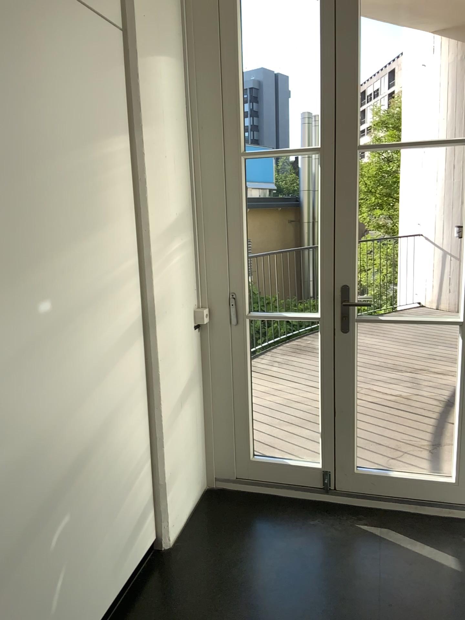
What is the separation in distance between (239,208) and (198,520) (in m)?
1.55

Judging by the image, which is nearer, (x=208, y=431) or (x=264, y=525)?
(x=264, y=525)

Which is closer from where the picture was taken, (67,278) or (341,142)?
(67,278)

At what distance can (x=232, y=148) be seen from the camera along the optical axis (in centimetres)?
247

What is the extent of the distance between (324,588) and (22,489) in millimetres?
1271

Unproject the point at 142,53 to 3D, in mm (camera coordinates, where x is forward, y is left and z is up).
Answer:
(2008, 352, 991)

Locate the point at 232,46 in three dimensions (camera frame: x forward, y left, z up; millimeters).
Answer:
(2383, 4, 1209)

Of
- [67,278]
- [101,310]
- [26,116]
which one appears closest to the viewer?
[26,116]

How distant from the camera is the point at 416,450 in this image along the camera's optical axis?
2514 mm

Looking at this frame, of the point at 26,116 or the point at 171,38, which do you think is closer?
the point at 26,116

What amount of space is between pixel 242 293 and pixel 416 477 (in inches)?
49.0

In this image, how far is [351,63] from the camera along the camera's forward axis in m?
2.25

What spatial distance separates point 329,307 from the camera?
248 cm

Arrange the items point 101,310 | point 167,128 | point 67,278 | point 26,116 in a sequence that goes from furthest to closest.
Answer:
1. point 167,128
2. point 101,310
3. point 67,278
4. point 26,116

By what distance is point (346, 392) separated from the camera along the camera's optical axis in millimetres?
2525

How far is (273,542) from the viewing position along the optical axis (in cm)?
232

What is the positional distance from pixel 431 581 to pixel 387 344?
989 mm

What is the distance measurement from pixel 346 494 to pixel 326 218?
1380 mm

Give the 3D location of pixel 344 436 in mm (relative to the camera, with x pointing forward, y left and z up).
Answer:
(2572, -550, -636)

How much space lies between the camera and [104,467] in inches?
72.3

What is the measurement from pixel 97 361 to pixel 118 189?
0.64m

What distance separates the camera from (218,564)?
2180mm

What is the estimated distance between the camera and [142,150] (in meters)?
2.02
